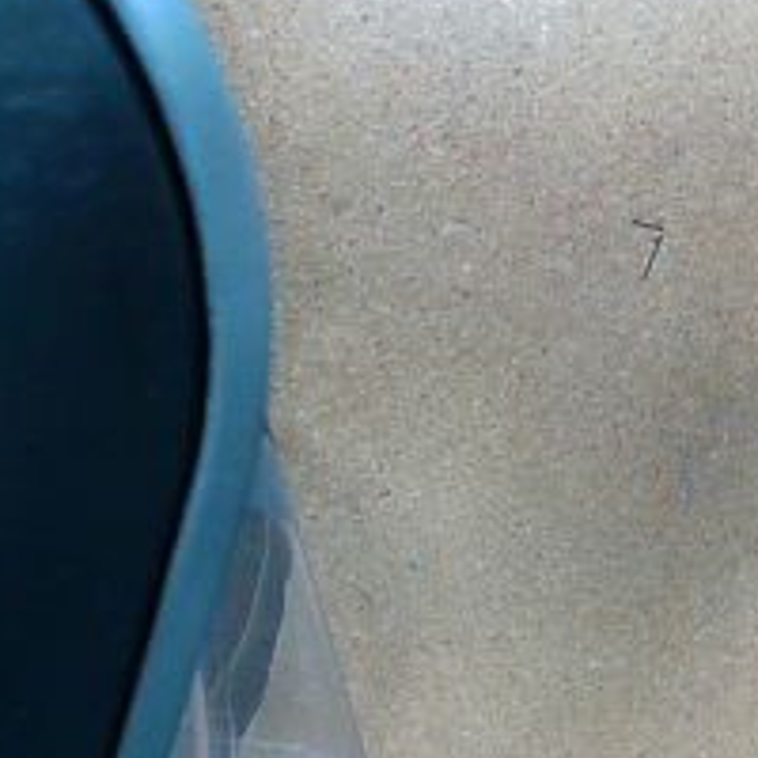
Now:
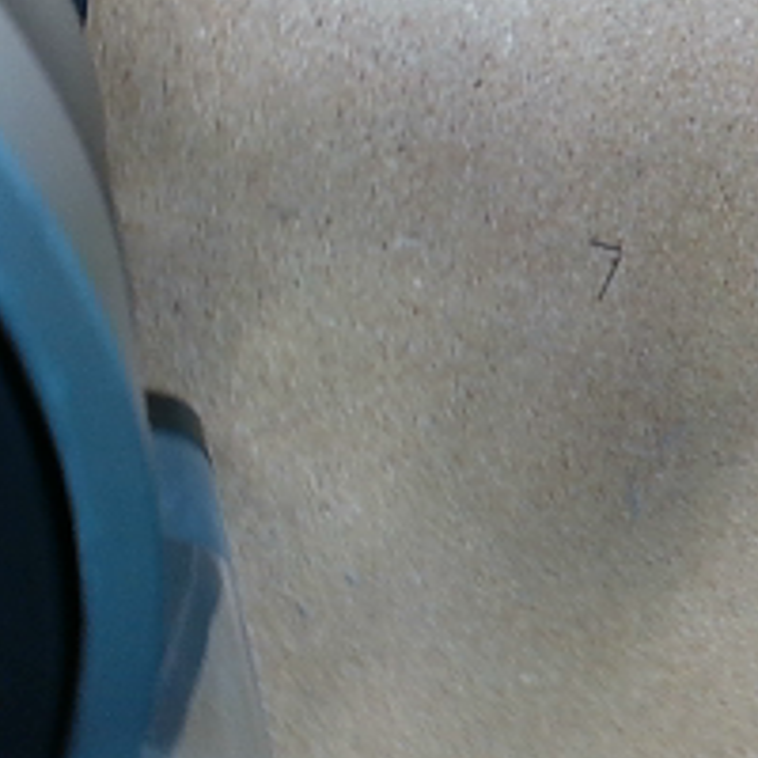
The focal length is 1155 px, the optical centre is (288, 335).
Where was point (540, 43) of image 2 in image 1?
[575, 30]
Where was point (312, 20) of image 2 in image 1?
[358, 17]
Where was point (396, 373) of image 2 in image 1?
[450, 356]
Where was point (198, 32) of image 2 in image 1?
[252, 31]
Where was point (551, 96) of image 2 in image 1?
[588, 81]
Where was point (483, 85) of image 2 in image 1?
[522, 72]
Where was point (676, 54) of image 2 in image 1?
[706, 36]
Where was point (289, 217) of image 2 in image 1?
[342, 207]
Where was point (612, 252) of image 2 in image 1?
[654, 231]
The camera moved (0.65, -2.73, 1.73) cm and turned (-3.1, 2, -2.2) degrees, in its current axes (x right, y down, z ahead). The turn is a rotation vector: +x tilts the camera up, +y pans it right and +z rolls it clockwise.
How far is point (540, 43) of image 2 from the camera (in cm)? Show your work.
Match in image 1: (575, 30)
Lens distortion: small
With the camera's turn undone = (575, 30) rotated by (3.1, -2, 2.2) degrees = (549, -24)
Disparity in y = -24 - 43 = -67 px
Pixels from centre = -24 - 335 = -359 px
Depth = (focal length * move down - pixels from centre * move ahead) / disparity = (1155 * (-2.73) - (-359) * 1.73) / (-67) = (-3153.15 - (-621.07)) / (-67) = -2532.08 / (-67) = 37.8 cm
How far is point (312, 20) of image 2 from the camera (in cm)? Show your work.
Match in image 1: (358, 17)
Lens distortion: small
With the camera's turn undone = (358, 17) rotated by (3.1, -2, 2.2) degrees = (332, -48)
Disparity in y = -48 - 20 = -68 px
Pixels from centre = -48 - 335 = -383 px
Depth = (focal length * move down - pixels from centre * move ahead) / disparity = (1155 * (-2.73) - (-383) * 1.73) / (-68) = (-3153.15 - (-662.59)) / (-68) = -2490.56 / (-68) = 36.6 cm
